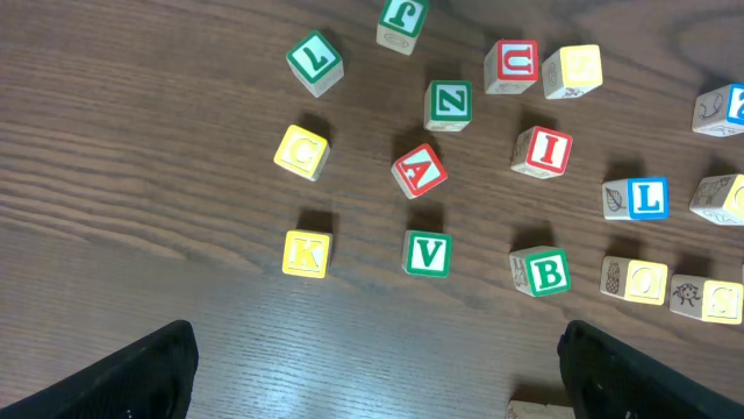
Q1. I need to know whether the wooden block located at (719, 104) is less than 45 cm from the hand's fingertips.
A1. yes

Q2. you're the gripper. is the red-faced cube located at (420, 174) less than 40 cm from your fingertips?
A2. yes

